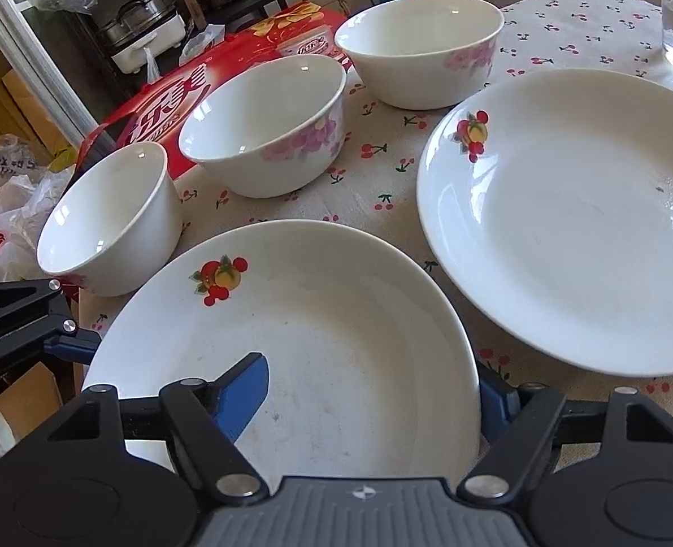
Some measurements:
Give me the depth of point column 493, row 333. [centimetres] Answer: 16.6cm.
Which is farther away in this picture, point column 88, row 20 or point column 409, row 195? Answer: Point column 88, row 20.
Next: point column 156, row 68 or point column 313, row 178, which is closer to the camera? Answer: Point column 313, row 178.
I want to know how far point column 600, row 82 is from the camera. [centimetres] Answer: 18.7cm.
